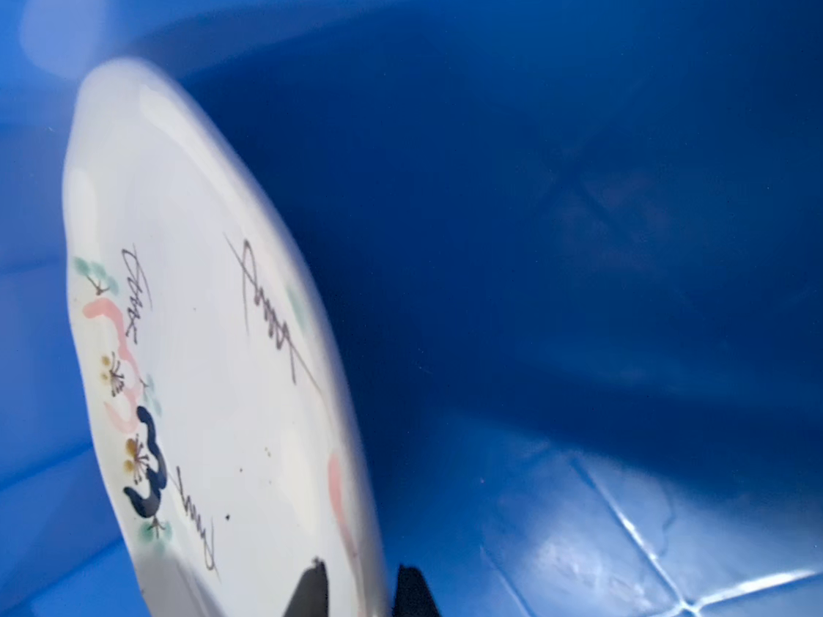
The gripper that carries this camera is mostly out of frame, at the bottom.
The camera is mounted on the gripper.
What lateral correction lines the TCP up with the cream floral plate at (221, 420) in m? Answer in a sentence.
Seen from the wrist camera, the cream floral plate is offset from the fingertips by 0.040 metres to the left.
For the tool to point directly at the blue plastic bin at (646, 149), does it move up or down in the camera picture? Answer in a sentence.
In this camera frame, the fingers aim at the blue plastic bin once they move up.
Ignoring left-right and up-down, how far ahead of the fingers along the gripper's pointing direction is the cream floral plate in m? Answer in a sentence.
The remaining forward travel before the fingers are even with the cream floral plate is 0.058 metres.
Compute the depth of the blue plastic bin in camera coordinates. Measure in m. Answer in a sentence.
In camera coordinates, the blue plastic bin has a depth of 0.077 metres.
Quick one: lateral offset from the jaws to the blue plastic bin in m? Answer in a sentence.
The left/right displacement of the blue plastic bin relative to the tool tip is 0.046 metres to the right.
